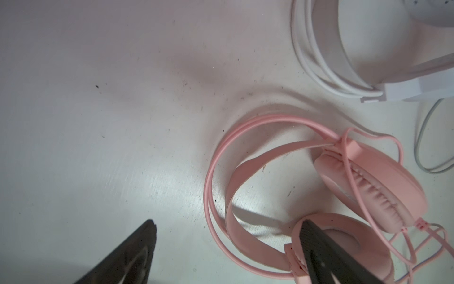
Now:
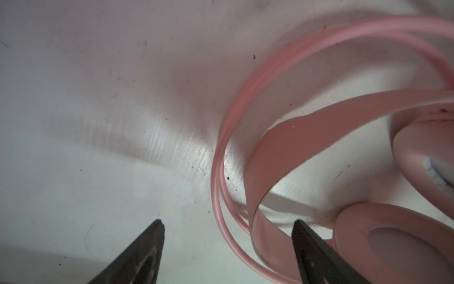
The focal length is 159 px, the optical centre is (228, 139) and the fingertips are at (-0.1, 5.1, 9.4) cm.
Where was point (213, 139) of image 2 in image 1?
[204, 175]
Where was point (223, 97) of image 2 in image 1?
[209, 151]
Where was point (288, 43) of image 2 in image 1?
[240, 123]
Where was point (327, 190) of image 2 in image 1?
[284, 206]
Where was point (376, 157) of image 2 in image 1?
[310, 180]
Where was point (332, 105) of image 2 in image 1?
[270, 150]
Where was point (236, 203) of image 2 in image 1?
[222, 218]
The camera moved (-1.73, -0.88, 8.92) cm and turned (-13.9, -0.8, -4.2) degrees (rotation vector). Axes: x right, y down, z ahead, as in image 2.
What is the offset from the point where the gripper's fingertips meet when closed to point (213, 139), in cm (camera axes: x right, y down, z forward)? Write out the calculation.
Same point in image 1: (204, 175)
Lens distortion: small
Without the rotation = (204, 175) rotated by (13.9, 0.8, 4.2) degrees = (206, 134)
Parallax in x = 206 - 213 = -7 px, too small to triangulate
Estimated depth: about 12.1 cm
Right of the camera = (x - centre x) * depth / focal length = (213 - 228) * 12.1 / 159 = -1.1 cm
Down from the camera = (y - centre y) * depth / focal length = (139 - 139) * 12.1 / 159 = 0.0 cm
Offset = (right, down, depth) - fingertips = (-1.1, 0.0, 12.1) - (-0.1, 5.1, 9.4) = (-1.0, -5.1, 2.7) cm
If I closed now, would that point be between the fingertips? no
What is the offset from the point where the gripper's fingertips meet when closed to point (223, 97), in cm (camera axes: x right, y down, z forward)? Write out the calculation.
Same point in image 1: (209, 151)
Lens distortion: small, but non-square pixels can throw off triangulation
Estimated depth: about 11.0 cm
Right of the camera: about -0.3 cm
Down from the camera: about -2.7 cm
Offset = (right, down, depth) - fingertips = (-0.3, -2.7, 11.0) - (-0.1, 5.1, 9.4) = (-0.2, -7.8, 1.6) cm
If I closed now, would that point be between the fingertips? no
